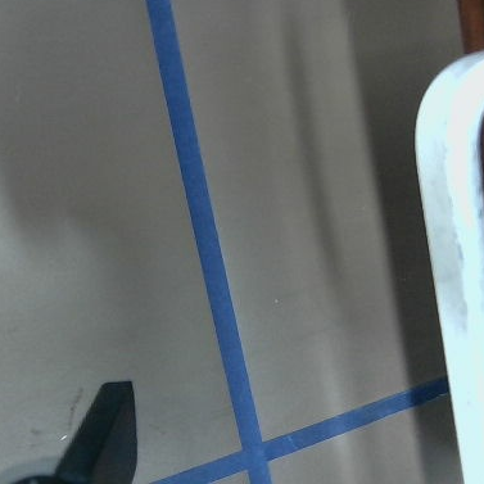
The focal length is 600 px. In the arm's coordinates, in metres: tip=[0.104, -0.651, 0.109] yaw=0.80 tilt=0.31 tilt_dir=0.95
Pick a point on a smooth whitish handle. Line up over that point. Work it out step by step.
Smooth whitish handle: at (457, 99)
Where the gripper would land: (222, 295)
Offset right in the image ~ 0.024 m
Offset up in the image ~ 0.076 m
Image right, in the arm's axes = (cos(yaw), sin(yaw)) = (cos(0.80), sin(0.80)) = (0.697, 0.717)
Image up, in the arm's axes = (-sin(yaw), cos(yaw)) = (-0.717, 0.697)
Move = offset right * image right + offset up * image up = 0.024 * (0.697, 0.717) + 0.076 * (-0.717, 0.697) = (-0.038, 0.070) m
New position = tip + move = (0.104, -0.651) + (-0.038, 0.070) = (0.066, -0.581) m
Distance to move = sqrt((-0.038)**2 + 0.070**2) = 0.080 m
Lined up before the move (within 0.02 m)? 0.080 >= 0.02, so no
